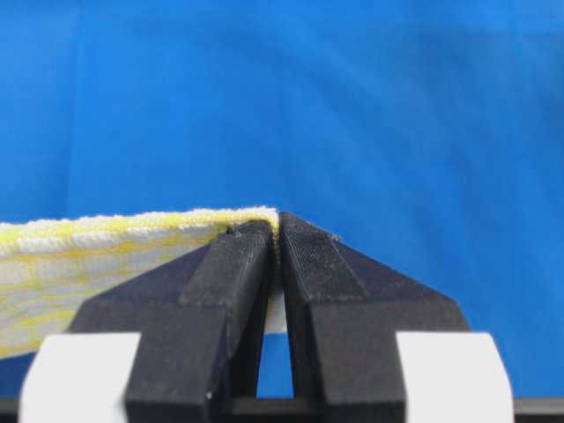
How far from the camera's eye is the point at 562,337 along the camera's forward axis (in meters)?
0.243
